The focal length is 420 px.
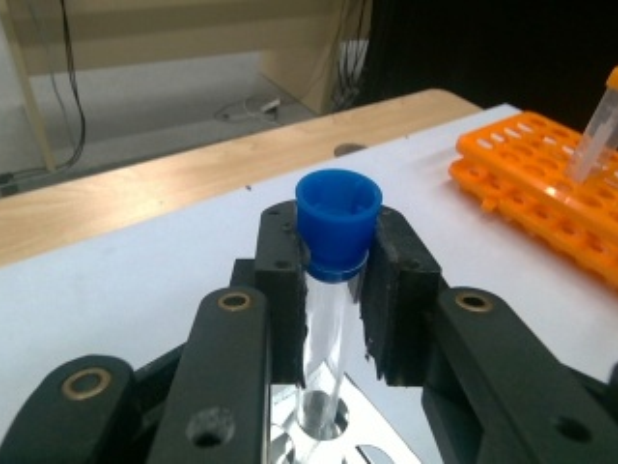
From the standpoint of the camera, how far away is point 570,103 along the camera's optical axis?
106.9 cm

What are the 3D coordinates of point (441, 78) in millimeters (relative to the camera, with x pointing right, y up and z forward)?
(421, 493, 1365)

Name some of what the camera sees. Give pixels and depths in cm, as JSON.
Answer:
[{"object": "orange rack", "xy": [568, 186], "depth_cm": 33.1}]

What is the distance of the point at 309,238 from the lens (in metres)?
0.092

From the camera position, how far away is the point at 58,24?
45.72 inches

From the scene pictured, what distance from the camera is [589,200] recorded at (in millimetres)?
322

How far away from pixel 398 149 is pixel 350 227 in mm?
367

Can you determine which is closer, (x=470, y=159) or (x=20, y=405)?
(x=20, y=405)

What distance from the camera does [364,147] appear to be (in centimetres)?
46.7

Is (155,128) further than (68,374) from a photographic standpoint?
Yes

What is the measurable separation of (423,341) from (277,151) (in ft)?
1.233

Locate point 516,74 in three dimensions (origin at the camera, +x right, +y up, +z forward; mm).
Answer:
(561, 428, 1164)

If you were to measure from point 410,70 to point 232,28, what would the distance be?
25.23 inches

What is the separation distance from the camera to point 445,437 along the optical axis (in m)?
0.073

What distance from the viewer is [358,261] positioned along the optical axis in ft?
0.314

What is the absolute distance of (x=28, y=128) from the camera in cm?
160.7

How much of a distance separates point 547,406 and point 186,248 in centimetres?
26.5
